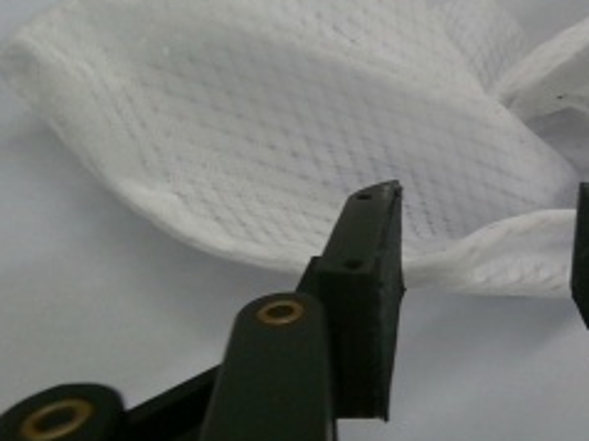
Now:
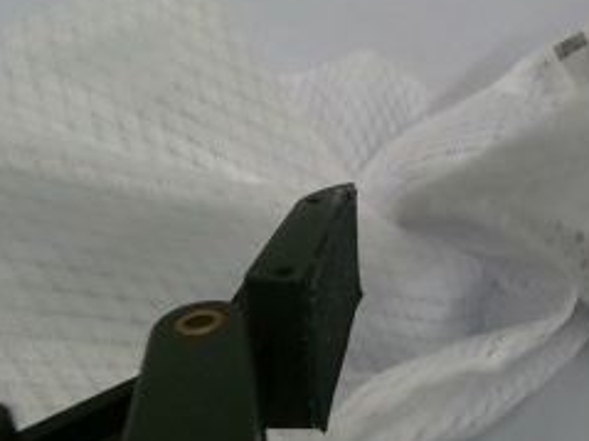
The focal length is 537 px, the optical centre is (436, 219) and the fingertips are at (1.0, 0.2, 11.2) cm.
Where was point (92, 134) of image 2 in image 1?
[283, 22]
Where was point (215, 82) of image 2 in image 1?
out of view
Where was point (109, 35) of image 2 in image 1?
out of view
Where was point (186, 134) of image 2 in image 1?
[349, 36]
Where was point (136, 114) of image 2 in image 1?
[315, 14]
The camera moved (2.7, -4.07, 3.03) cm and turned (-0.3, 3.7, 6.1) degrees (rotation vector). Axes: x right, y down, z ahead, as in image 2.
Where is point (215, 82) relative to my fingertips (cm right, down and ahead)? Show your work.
In image 1: out of view, so can't triangulate
Depth by eye ≈ 19.2 cm
Right of the camera = (x - centre x) · depth / focal length = (215 - 436) · 19.2 / 537 = -7.9 cm
Down from the camera = (y - centre y) · depth / focal length = (82 - 219) · 19.2 / 537 = -4.9 cm
Offset = (right, down, depth) - fingertips = (-7.9, -4.9, 19.2) - (1.0, 0.2, 11.2) = (-8.9, -5.1, 8.0) cm
Between the fingers? no
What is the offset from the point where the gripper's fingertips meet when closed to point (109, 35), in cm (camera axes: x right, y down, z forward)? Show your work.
In image 1: out of view, so can't triangulate
Depth by eye ≈ 17.8 cm
Right of the camera ≈ -11.0 cm
Down from the camera ≈ -6.2 cm
Offset = (right, down, depth) - fingertips = (-11.0, -6.2, 17.8) - (1.0, 0.2, 11.2) = (-12.0, -6.4, 6.6) cm
Between the fingers? no
